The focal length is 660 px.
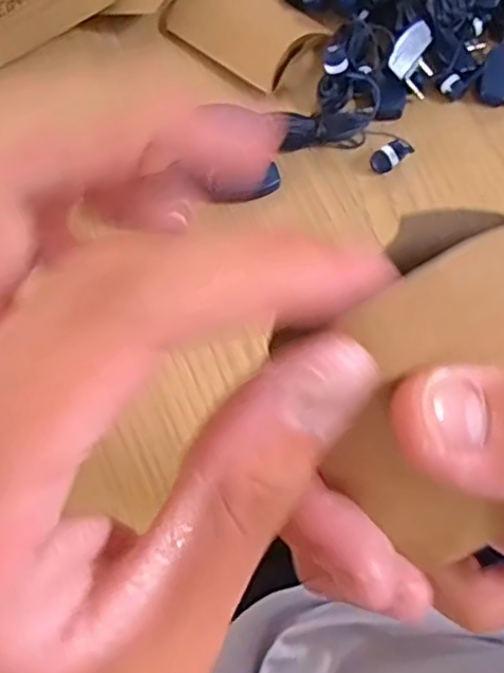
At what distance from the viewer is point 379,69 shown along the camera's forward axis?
355mm

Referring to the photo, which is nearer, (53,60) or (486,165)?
(486,165)

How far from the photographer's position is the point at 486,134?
1.163 feet

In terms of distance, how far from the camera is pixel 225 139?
35.1 centimetres

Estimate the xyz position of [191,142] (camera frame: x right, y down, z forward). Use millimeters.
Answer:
(-32, -104, 351)

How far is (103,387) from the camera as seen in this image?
90mm

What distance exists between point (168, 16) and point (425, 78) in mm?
156

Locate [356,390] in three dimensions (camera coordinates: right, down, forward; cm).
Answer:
(1.7, 0.9, 10.6)

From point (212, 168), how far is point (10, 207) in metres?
0.258

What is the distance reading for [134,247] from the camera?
0.093 meters

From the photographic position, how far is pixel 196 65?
37.3cm

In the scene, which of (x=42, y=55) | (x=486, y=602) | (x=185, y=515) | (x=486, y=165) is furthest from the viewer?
(x=42, y=55)

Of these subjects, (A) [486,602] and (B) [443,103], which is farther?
(B) [443,103]

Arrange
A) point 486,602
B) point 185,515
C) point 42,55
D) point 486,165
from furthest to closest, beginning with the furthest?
point 42,55
point 486,165
point 486,602
point 185,515

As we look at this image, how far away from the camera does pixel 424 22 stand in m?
0.349

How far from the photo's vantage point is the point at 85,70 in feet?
1.238

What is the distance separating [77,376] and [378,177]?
11.35 inches

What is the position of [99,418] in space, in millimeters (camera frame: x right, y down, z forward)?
(-20, 11, 89)

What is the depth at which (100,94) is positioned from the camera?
14.57 inches

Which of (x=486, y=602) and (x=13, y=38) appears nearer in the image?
(x=486, y=602)

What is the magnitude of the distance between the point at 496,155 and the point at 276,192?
0.120m

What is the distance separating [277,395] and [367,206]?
258 millimetres
